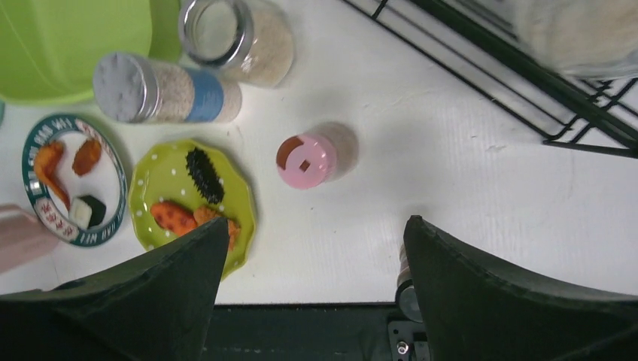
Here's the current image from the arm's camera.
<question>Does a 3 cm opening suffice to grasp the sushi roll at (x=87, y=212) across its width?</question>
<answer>no</answer>
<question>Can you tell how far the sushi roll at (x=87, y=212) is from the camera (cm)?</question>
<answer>46.3 cm or so.</answer>
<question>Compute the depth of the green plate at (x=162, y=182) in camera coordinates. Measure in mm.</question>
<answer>Maybe 442 mm.</answer>
